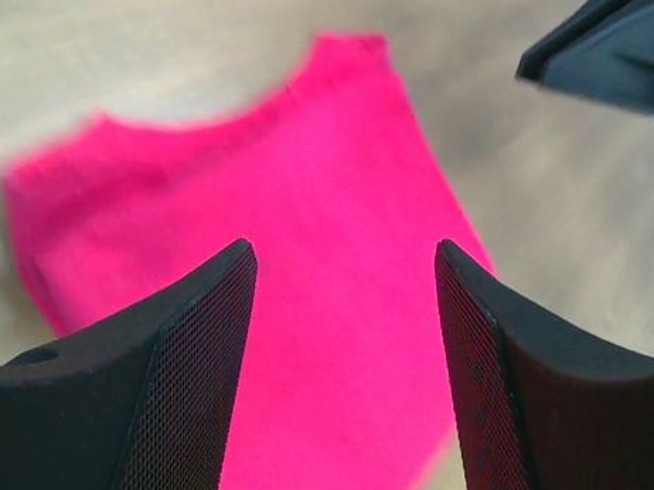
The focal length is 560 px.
lateral gap to the pink cloth at <324, 174>: 1.6 centimeters left.
axial distance tip to the pink cloth at <324, 174>: 11.7 centimeters.
